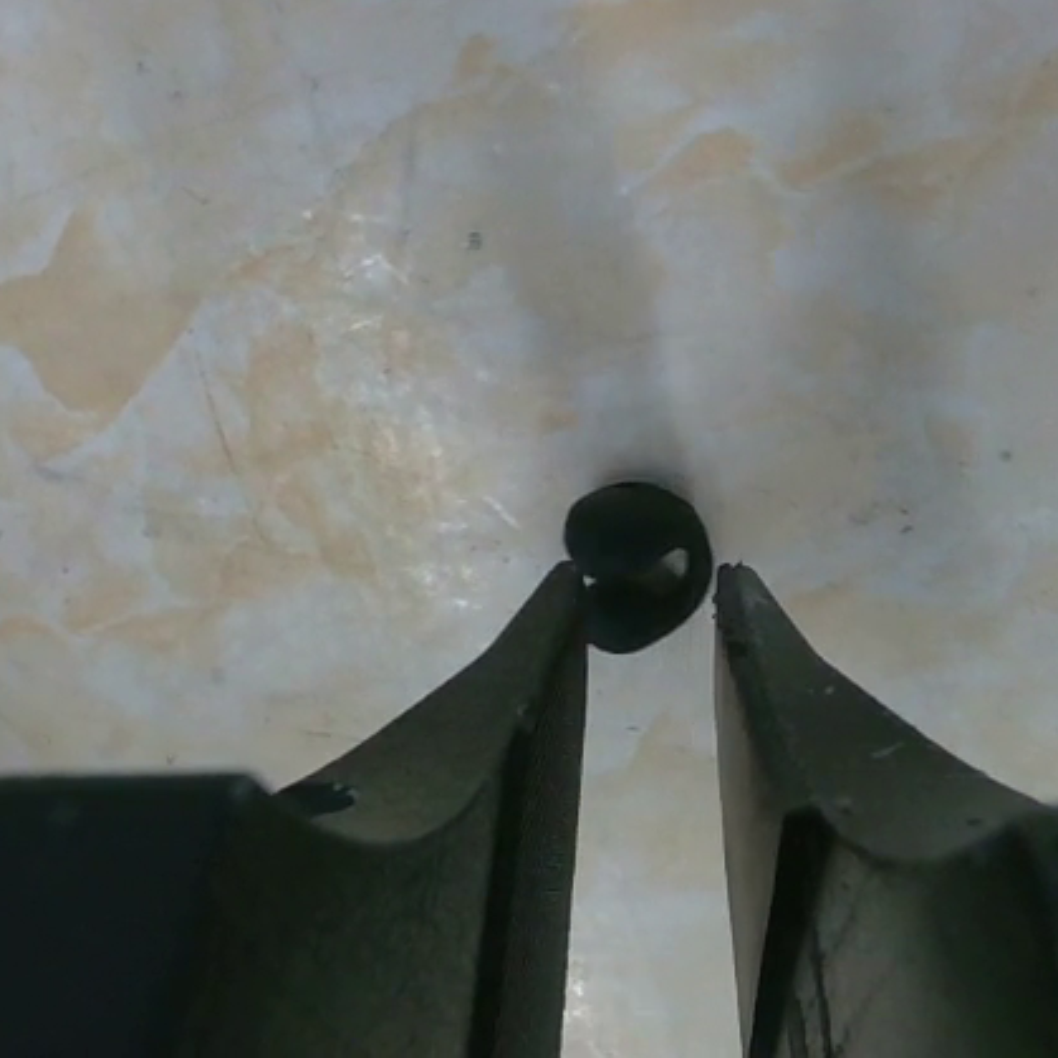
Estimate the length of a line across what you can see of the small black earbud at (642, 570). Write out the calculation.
Real size ≈ 2.5 cm
Edge pixels: (622, 483), (659, 640)
Size in the image = √((659 − 622)² + (640 − 483)²) = 161 px
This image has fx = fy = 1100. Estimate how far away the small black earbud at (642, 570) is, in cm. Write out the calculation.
Depth = focal length × real size / size in the image = 1100 × 2.5 / 161 = 17.1 cm
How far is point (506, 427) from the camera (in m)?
0.171
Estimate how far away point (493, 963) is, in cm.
6.3
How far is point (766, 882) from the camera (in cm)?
8.7
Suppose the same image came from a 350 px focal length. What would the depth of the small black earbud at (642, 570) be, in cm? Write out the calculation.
Depth = focal length × real size / size in the image = 350 × 2.5 / 161 = 5.4 cm
